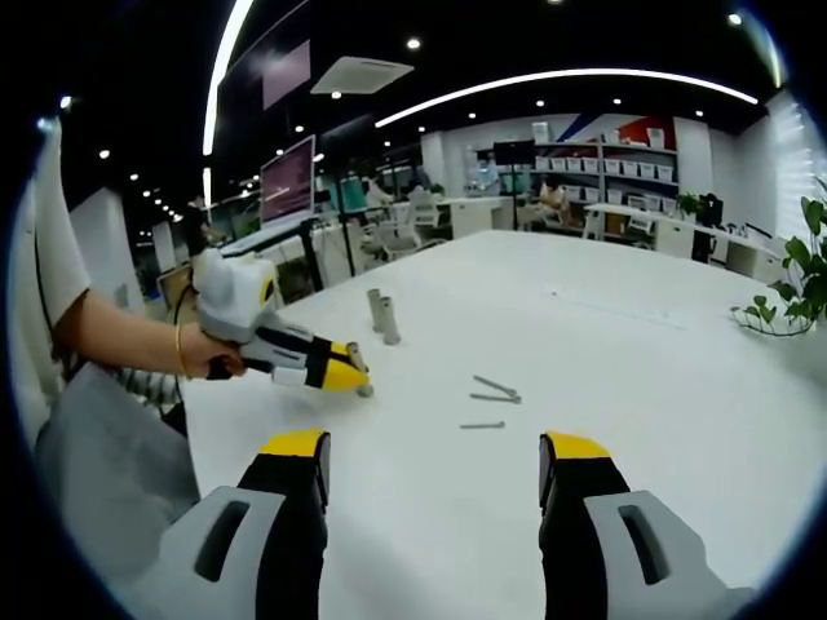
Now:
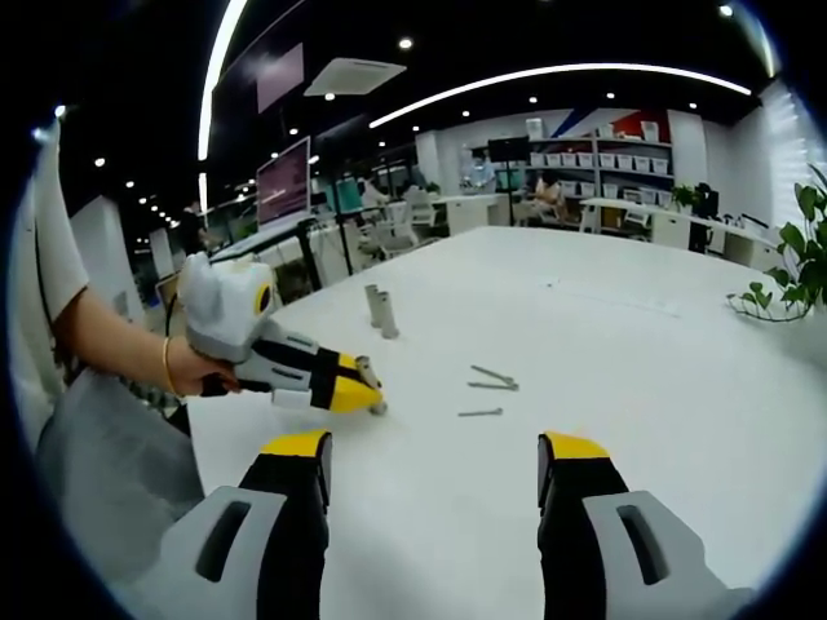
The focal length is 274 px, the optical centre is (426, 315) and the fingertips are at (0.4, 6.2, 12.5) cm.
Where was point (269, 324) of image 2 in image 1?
[270, 316]
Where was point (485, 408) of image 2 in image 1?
[488, 421]
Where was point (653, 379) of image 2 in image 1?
[655, 391]
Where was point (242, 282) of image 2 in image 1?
[251, 273]
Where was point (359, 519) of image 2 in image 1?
[358, 527]
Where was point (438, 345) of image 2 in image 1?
[440, 352]
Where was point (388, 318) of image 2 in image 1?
[390, 324]
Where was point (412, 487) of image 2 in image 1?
[412, 497]
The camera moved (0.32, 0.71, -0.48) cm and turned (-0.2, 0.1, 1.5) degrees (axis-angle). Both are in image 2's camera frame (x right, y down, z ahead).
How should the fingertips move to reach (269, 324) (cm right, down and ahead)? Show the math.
Match in image 1: (270, 316)
Lens distortion: too large to triangulate
Depth: about 23.2 cm
Right of the camera: about -15.1 cm
Down from the camera: about 0.9 cm
From the fingertips = (right, down, depth) - fingertips = (-15.1, 0.9, 23.2) - (0.4, 6.2, 12.5) = (-15.5, -5.3, 10.7) cm
Between the fingers? no
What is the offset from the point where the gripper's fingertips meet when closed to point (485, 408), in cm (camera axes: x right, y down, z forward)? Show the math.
Match in image 1: (488, 421)
Lens distortion: small
Without the rotation = (488, 421) rotated by (0.2, -0.1, -1.5) degrees = (490, 418)
Disparity in y = 418 - 408 = 10 px
Pixels from centre = 418 - 315 = 103 px
Depth = (focal length * move down - pixels from centre * move ahead) / disparity = (274 * 0.71 - 103 * (-0.48)) / 10 = (194.54 - (-49.44)) / 10 = 243.98 / 10 = 24.4 cm
Right of the camera: about 5.6 cm
Down from the camera: about 8.7 cm
From the fingertips = (right, down, depth) - fingertips = (5.6, 8.7, 24.4) - (0.4, 6.2, 12.5) = (5.2, 2.5, 11.9) cm
Between the fingers? no
